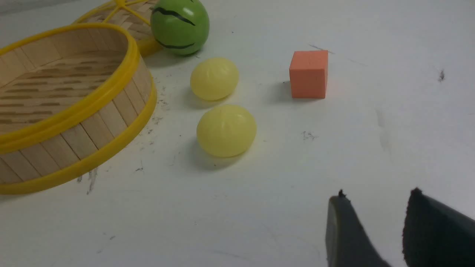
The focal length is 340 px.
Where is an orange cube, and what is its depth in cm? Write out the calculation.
Pixel: (309, 64)
Edge pixels: (308, 50), (308, 98)
Apparent size = 98 - 50 = 48 px
Actual size ≈ 4.7 cm
Depth = focal length · actual size / apparent size = 340 · 4.7 / 48 = 33.3 cm
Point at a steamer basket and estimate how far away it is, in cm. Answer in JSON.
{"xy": [88, 56], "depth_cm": 43.6}
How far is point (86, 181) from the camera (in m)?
0.319
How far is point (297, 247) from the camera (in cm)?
23.1
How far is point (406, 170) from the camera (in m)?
0.258
